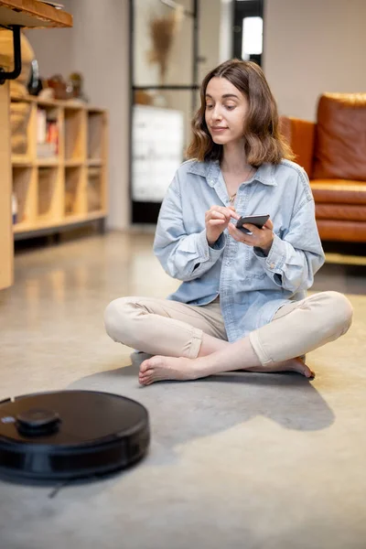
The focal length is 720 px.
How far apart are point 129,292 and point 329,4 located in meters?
2.94

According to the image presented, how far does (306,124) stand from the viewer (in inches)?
156

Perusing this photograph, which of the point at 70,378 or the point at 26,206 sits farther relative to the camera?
the point at 26,206

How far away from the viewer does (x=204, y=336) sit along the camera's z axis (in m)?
1.85

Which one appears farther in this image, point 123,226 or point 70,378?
point 123,226

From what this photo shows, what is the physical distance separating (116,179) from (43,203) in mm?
1151

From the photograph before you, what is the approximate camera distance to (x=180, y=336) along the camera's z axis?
1.82 meters

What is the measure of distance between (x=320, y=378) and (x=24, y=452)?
3.19 feet

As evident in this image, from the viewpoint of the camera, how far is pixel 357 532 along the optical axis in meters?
1.10

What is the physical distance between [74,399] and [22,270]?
2307 millimetres

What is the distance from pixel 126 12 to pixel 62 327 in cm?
368

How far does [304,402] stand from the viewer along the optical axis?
1714 millimetres

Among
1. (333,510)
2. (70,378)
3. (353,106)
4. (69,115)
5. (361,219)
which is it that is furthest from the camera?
(69,115)

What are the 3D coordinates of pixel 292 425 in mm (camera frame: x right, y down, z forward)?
(238, 327, 1558)

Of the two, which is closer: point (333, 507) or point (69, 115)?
point (333, 507)

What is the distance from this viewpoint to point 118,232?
5.42m

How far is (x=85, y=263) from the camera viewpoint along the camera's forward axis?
3.89 meters

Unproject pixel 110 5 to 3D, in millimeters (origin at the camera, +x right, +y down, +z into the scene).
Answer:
(-555, -2054, 5461)

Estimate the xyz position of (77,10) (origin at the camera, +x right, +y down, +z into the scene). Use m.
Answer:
(-0.82, -2.04, 5.53)

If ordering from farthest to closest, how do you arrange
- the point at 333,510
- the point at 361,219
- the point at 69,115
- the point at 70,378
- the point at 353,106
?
the point at 69,115 → the point at 353,106 → the point at 361,219 → the point at 70,378 → the point at 333,510

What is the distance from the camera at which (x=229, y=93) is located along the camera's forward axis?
183cm

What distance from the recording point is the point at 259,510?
116cm

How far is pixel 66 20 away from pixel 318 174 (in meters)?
1.84
